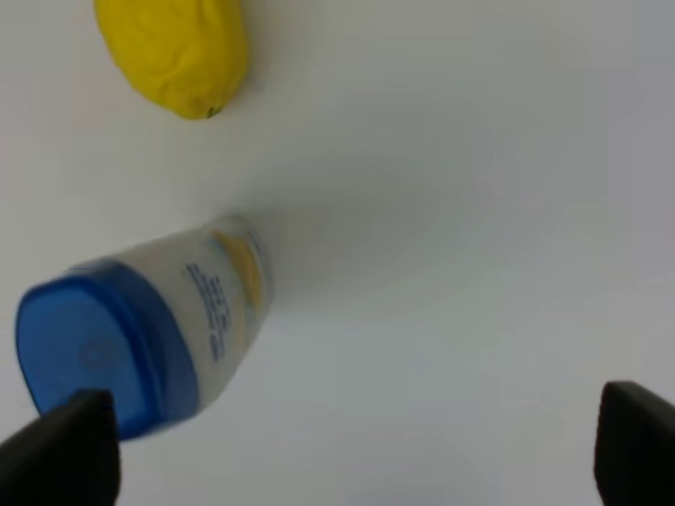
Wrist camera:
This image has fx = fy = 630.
- Am I supposed to move up or down in my camera frame to point at the lemon located at 179,50? Answer in JSON.
- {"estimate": "up"}
- Please check if the fingers are aligned to the blue-capped bottle located at 153,324 within 0.02 m. Answer in JSON.
- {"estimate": false}
- In the left-right direction, how far is the lemon located at 179,50 from the fingers? (Unit: meters) Answer in JSON. Count left as positive.
- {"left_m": 0.068}
- What's the remaining forward stroke to the lemon located at 179,50? (Unit: meters) Answer in JSON.
- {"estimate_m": 0.176}
